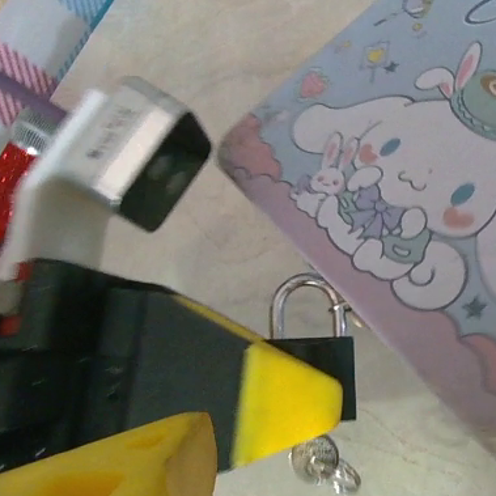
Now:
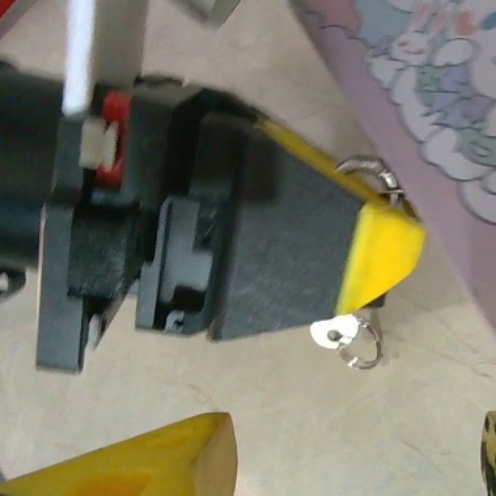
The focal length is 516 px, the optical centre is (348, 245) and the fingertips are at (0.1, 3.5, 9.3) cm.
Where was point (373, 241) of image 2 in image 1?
[264, 382]
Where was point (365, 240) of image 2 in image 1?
[255, 380]
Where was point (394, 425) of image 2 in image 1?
out of view
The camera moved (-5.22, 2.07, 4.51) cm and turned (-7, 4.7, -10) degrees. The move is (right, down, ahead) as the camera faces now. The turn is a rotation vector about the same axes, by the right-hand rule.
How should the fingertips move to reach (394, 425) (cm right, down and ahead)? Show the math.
Same point in image 1: out of view, so can't triangulate
Estimated depth: about 18.2 cm
Right of the camera = (x - centre x) * depth / focal length = (394 - 348) * 18.2 / 516 = 1.6 cm
Down from the camera = (y - centre y) * depth / focal length = (425 - 245) * 18.2 / 516 = 6.3 cm
Offset = (right, down, depth) - fingertips = (1.6, 6.3, 18.2) - (0.1, 3.5, 9.3) = (1.5, 2.8, 8.9) cm
Between the fingers? no
